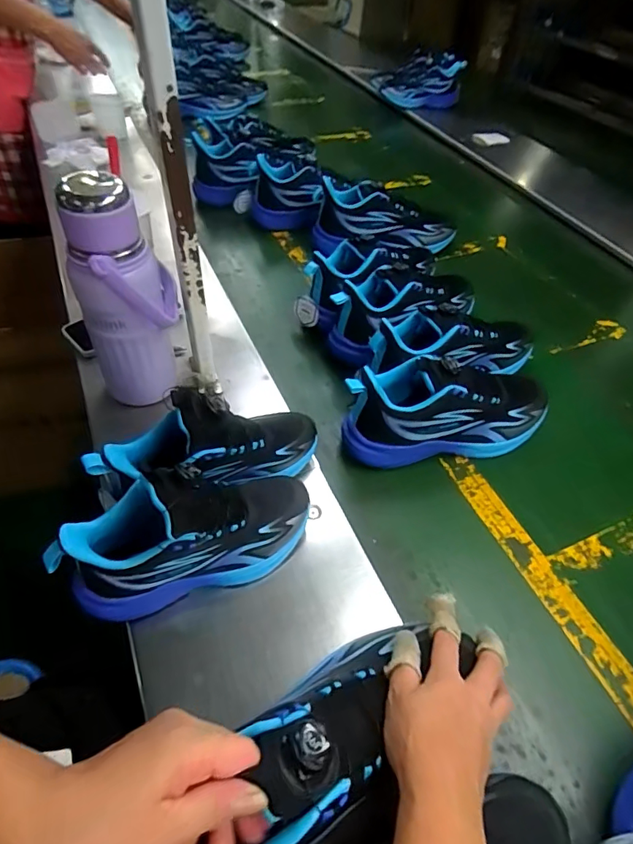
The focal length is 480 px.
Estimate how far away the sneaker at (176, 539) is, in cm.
42.9
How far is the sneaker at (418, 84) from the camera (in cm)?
146.0
